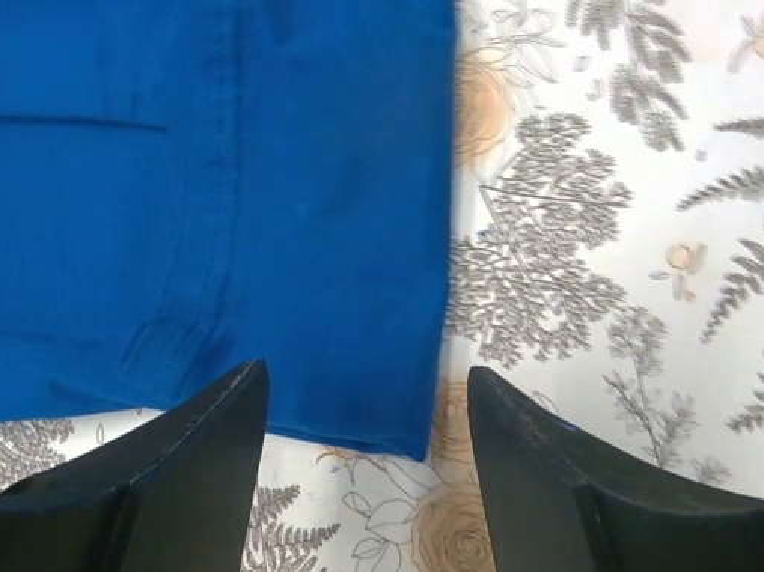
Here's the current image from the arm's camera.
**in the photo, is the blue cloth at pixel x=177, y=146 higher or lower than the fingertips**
higher

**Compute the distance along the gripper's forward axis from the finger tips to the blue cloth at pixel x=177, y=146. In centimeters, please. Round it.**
about 9cm

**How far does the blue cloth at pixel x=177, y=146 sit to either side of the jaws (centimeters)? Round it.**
left by 7cm

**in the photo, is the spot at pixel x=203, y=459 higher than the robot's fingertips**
no

